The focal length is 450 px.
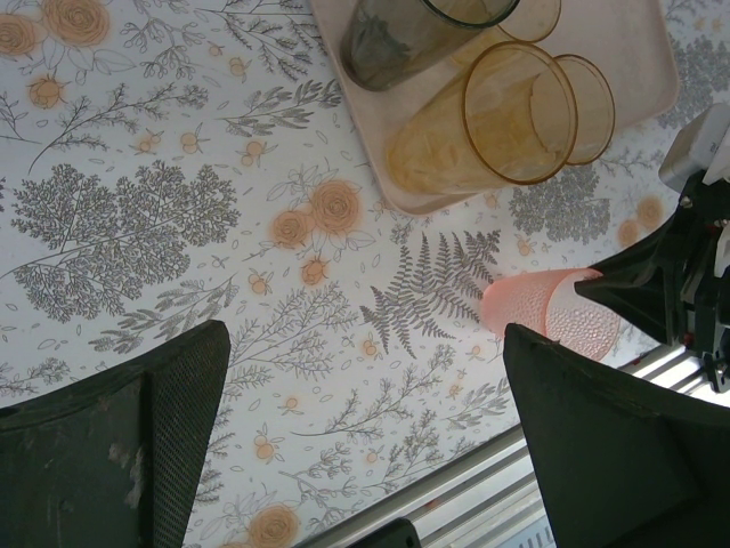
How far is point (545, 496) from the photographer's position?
113 mm

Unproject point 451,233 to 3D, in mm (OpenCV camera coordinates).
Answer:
(83, -38, 408)

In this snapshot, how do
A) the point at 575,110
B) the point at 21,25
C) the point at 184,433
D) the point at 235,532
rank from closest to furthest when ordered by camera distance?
the point at 184,433
the point at 575,110
the point at 21,25
the point at 235,532

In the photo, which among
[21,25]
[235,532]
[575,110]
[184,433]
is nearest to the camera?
[184,433]

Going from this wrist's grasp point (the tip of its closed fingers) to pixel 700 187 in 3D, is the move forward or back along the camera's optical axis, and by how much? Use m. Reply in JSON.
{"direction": "forward", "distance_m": 0.064}

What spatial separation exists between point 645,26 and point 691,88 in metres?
0.098

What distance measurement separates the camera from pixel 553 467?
0.108 metres

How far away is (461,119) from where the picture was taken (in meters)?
0.246

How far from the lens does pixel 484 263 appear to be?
42.1 cm

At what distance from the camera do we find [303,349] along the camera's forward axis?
0.364m

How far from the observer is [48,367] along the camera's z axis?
0.303 meters

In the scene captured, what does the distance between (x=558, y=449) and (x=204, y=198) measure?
0.980 ft

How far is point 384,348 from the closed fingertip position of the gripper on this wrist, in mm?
245

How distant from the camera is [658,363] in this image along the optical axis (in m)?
0.508

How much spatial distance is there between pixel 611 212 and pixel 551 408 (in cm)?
44.0

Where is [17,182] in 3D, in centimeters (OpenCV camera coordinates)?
(-22.8, -6.2, 29.4)

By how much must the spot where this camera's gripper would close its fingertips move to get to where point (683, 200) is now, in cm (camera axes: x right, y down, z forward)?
(17.3, -5.9, 9.0)

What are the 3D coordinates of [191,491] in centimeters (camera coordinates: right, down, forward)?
(-4.5, 5.8, 11.8)

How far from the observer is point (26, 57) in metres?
0.294

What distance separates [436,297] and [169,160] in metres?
0.246

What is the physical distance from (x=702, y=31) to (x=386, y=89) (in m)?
0.424

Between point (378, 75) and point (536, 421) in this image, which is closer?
point (536, 421)

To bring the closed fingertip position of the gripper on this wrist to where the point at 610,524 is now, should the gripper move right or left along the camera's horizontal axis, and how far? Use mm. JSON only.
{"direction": "right", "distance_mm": 46}

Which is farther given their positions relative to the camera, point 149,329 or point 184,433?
point 149,329

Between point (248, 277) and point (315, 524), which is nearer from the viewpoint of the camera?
point (248, 277)

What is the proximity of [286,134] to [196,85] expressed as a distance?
2.91 inches

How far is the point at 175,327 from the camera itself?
33.0 centimetres
